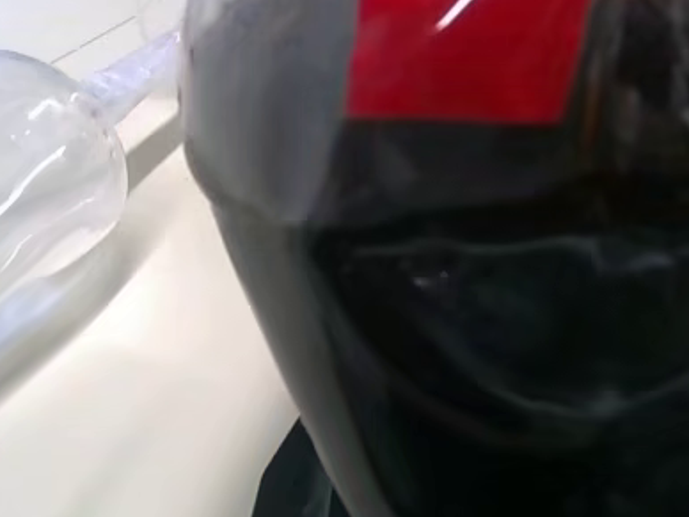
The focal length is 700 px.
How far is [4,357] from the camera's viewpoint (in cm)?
18.4

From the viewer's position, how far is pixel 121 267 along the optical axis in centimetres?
20.8

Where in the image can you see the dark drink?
(563,322)

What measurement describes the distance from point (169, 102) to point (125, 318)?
7.7 cm

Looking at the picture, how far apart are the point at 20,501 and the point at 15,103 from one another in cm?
9.6

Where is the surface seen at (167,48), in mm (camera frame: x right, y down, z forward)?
(-52, -62, 214)

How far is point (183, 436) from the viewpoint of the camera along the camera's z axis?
0.160 m

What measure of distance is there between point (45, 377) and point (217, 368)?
4.1 centimetres

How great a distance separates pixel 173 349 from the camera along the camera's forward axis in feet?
0.595

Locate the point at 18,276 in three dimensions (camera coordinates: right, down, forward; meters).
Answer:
(-0.081, 0.004, 0.185)

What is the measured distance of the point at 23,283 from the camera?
0.187 m

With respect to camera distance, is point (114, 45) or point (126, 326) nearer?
point (126, 326)

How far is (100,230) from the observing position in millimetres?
196

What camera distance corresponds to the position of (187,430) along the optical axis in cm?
16.1

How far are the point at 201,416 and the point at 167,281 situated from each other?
0.166 ft

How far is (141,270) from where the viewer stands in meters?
0.206

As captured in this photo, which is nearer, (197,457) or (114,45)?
(197,457)
